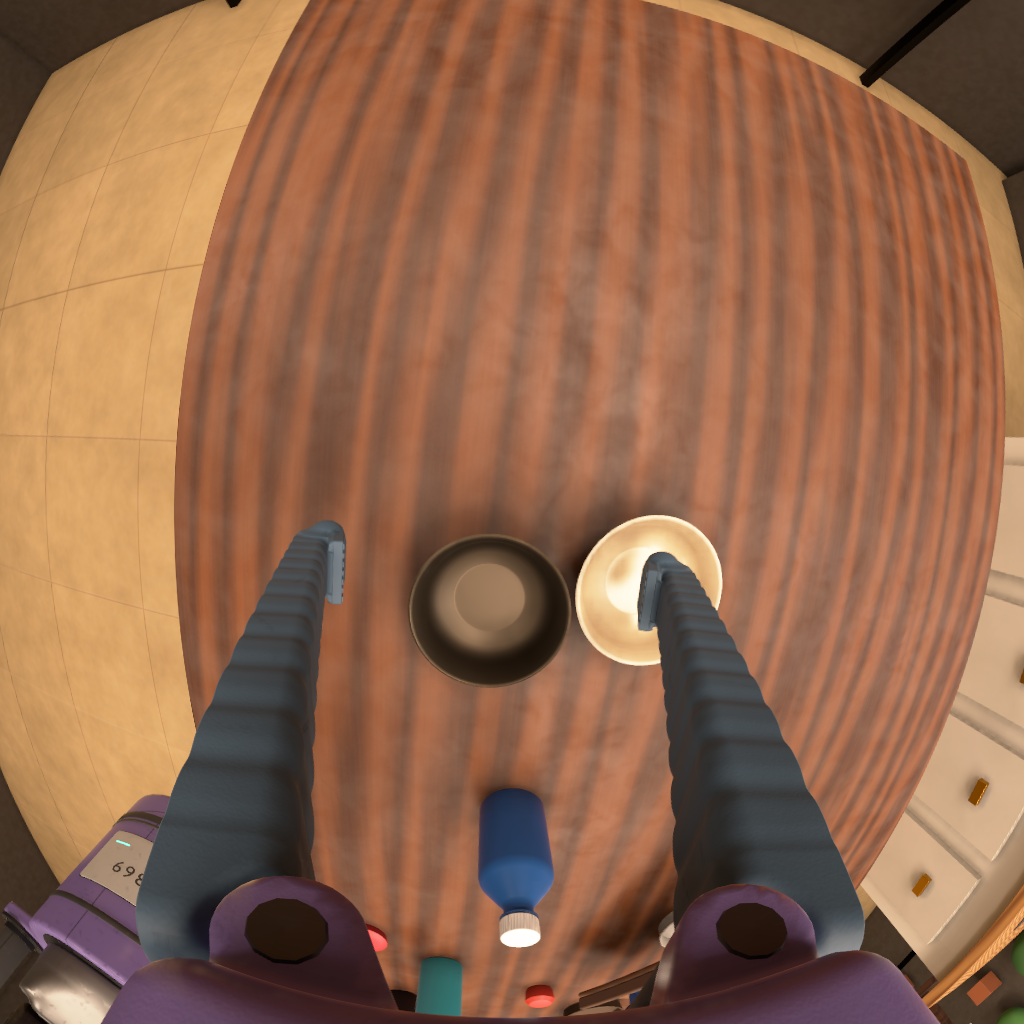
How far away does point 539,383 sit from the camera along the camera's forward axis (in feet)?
1.102

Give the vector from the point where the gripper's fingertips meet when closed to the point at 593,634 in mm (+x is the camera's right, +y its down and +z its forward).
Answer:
(69, 47, 21)

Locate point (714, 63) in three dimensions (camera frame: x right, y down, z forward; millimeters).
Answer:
(214, -474, 300)

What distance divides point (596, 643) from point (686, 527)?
10.2 cm

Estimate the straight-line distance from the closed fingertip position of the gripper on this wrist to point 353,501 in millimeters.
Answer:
124

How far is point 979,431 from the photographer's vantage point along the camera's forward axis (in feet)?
1.173

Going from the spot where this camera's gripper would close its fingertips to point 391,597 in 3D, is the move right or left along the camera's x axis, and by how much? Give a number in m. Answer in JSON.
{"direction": "left", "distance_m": 0.081}

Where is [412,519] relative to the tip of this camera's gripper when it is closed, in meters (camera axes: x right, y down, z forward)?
(-0.062, -0.034, 0.043)

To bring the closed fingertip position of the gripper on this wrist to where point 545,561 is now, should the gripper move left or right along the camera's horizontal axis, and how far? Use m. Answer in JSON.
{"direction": "right", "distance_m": 0.034}

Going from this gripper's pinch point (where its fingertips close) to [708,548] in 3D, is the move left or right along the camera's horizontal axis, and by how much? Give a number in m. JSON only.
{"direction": "right", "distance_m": 0.151}

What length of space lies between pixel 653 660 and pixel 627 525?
0.103m

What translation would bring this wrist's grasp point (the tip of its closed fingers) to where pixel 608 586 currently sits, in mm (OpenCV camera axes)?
(85, 17, 48)

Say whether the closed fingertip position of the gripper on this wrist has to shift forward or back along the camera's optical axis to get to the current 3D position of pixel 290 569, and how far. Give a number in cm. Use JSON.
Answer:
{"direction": "back", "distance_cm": 11.1}

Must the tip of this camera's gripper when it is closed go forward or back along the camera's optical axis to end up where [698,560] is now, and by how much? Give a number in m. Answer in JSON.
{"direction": "forward", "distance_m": 0.032}

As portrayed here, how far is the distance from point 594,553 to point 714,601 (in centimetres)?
10.2

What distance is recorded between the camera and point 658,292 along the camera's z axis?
331mm

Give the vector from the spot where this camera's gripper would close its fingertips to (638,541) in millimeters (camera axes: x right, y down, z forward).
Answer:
(107, -17, 43)

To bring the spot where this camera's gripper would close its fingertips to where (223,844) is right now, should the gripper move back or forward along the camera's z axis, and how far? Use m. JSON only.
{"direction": "back", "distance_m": 0.256}

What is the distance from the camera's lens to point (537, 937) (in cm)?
22.9

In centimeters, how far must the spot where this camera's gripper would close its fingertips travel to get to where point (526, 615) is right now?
6.4
